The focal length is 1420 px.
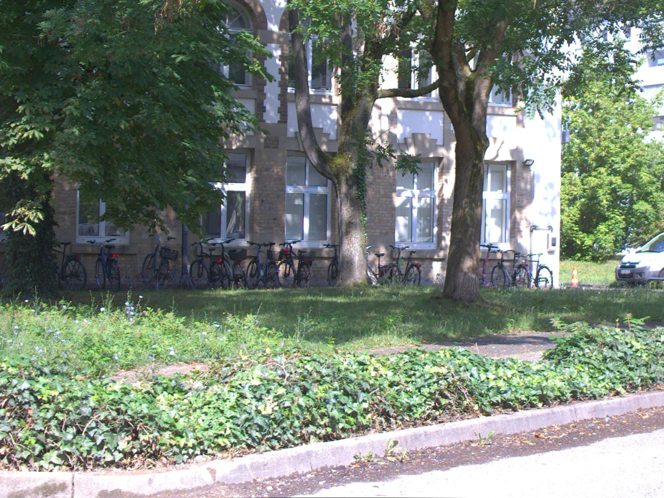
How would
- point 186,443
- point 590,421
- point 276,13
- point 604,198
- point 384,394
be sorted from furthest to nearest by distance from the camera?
point 604,198 > point 276,13 > point 590,421 > point 384,394 > point 186,443

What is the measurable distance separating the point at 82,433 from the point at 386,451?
2.04 metres

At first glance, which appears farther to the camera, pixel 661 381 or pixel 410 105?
pixel 410 105

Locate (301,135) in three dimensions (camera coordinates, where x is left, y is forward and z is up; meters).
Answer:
(0.72, 33.78, 2.69)

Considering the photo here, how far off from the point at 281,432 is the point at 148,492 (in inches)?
46.4

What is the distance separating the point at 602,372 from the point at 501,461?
285 centimetres

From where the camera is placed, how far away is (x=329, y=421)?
334 inches

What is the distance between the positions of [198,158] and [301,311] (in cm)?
285

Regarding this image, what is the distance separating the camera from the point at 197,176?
19.4 metres

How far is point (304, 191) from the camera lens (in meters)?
34.7

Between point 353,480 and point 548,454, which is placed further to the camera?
point 548,454

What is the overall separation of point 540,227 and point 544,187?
1.03 m

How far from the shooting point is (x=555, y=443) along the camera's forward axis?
947cm

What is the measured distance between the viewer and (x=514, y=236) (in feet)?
120

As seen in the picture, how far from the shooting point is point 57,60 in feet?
60.7

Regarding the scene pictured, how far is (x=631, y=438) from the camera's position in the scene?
32.6 feet

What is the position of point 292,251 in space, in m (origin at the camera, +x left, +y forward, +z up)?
(0.88, 31.47, -0.06)

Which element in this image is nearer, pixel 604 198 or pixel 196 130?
pixel 196 130

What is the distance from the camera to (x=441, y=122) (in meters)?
35.4

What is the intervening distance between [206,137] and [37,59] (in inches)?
102

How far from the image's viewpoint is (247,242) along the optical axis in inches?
1233

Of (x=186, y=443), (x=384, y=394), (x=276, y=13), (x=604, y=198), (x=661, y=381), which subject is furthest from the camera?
(x=604, y=198)

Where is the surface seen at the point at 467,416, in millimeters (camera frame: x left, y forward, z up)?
(-909, 9581, -1121)
